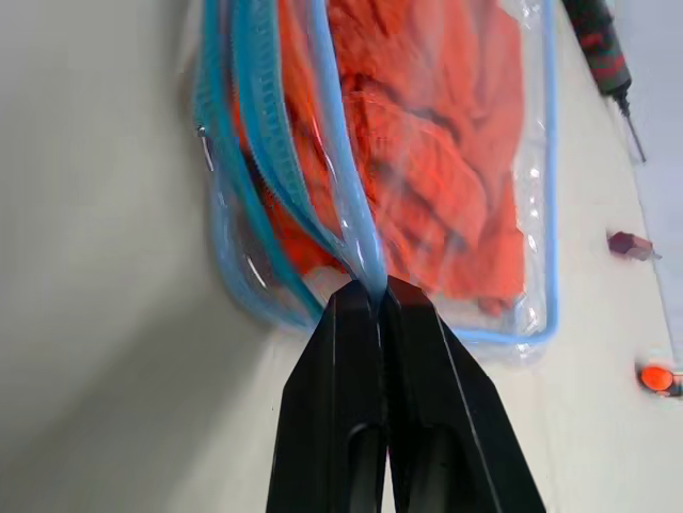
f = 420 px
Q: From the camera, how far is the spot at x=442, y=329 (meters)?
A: Around 0.073m.
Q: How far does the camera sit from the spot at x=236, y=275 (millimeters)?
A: Around 113mm.
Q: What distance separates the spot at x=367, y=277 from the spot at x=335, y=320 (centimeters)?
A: Around 1.6cm.
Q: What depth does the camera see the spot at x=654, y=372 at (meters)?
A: Around 0.410m.
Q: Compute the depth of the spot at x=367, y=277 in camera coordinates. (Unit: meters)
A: Around 0.086m.
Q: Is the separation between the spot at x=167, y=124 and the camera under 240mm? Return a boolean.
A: True
